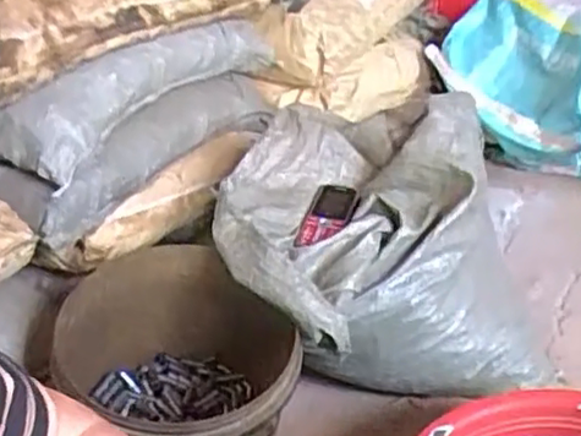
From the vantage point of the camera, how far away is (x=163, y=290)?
3.101 ft

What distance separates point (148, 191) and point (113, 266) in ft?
0.413

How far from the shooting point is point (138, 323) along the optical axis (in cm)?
96.9

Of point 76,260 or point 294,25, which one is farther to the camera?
point 294,25

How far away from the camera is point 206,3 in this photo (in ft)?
3.371

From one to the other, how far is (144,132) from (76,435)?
75.0 centimetres

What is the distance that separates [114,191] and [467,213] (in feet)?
1.452

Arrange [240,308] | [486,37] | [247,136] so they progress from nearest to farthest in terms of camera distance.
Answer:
[240,308]
[247,136]
[486,37]

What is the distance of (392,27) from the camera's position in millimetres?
1480

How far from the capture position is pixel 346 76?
4.359 ft

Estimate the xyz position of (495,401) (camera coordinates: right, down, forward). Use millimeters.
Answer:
(242, 215, 890)

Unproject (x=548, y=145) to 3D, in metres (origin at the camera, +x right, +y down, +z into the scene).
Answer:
(0.466, -0.131, 1.367)

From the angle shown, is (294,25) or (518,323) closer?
(518,323)

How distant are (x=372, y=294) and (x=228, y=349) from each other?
0.207 meters

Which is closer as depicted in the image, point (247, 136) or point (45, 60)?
point (45, 60)

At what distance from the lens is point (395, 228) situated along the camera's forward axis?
2.924 feet

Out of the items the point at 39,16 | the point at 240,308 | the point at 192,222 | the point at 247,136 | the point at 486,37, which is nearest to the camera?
the point at 39,16

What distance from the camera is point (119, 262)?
929mm

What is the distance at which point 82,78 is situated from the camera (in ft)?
3.037

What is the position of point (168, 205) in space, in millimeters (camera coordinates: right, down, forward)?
(-168, -18, 1037)

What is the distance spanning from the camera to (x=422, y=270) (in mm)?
904

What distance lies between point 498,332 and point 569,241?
17.14 inches

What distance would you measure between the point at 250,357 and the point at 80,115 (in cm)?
36.6
